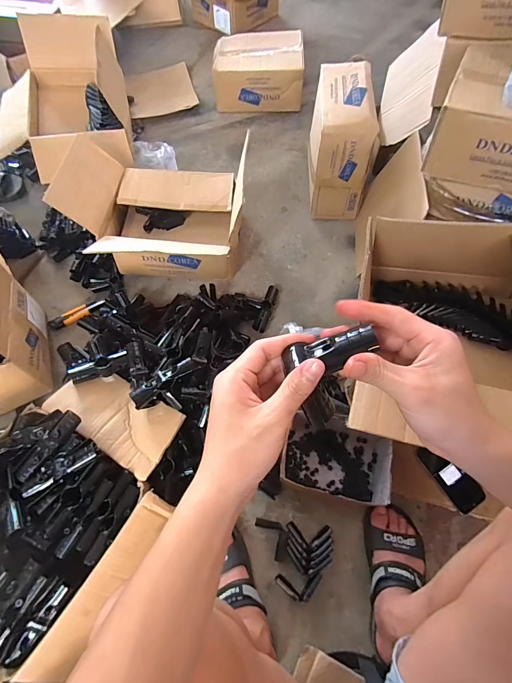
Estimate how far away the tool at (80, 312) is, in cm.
92.3
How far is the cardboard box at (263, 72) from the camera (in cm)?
133.8
